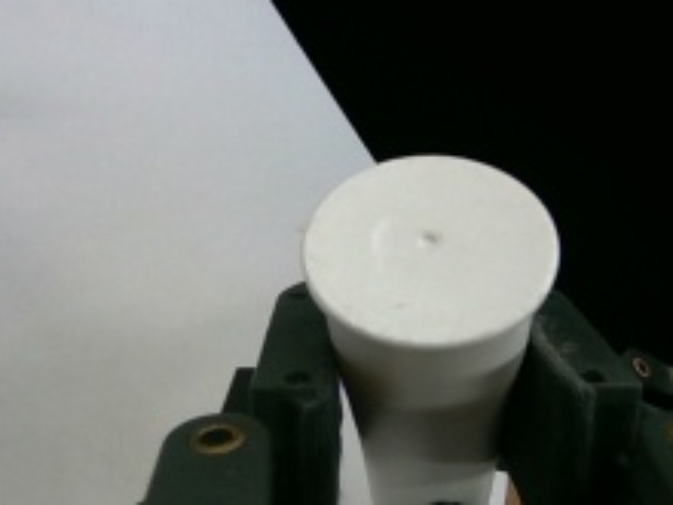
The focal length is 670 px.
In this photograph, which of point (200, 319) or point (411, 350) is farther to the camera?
point (200, 319)

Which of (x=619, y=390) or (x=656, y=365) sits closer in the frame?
(x=619, y=390)

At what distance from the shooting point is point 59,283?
22.1 centimetres

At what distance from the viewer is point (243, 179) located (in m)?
0.35

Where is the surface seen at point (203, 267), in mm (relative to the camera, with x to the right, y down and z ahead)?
(-56, 7, 282)

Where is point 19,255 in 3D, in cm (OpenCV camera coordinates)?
(-10.1, 0.1, 21.6)

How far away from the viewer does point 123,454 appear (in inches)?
7.98

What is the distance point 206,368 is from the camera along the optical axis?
0.25 meters

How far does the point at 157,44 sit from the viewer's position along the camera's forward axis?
35.8 cm

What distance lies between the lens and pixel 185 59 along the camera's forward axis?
0.37 meters

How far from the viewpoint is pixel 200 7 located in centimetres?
42.2

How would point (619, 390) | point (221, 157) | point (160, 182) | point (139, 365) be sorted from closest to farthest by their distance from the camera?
point (619, 390) → point (139, 365) → point (160, 182) → point (221, 157)

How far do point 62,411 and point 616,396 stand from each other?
17.1cm

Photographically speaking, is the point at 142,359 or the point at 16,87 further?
the point at 16,87

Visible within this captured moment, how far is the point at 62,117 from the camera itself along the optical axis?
269 millimetres

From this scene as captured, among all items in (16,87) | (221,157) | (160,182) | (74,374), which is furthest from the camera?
(221,157)

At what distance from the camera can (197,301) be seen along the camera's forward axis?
0.27 m

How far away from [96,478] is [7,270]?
0.07m

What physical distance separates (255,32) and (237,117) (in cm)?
11.8

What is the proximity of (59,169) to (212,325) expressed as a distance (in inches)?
3.21

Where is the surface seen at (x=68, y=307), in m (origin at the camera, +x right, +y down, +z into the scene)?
(-0.087, 0.018, 0.219)

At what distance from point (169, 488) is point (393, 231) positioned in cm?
3.6

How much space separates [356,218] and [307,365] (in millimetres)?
19
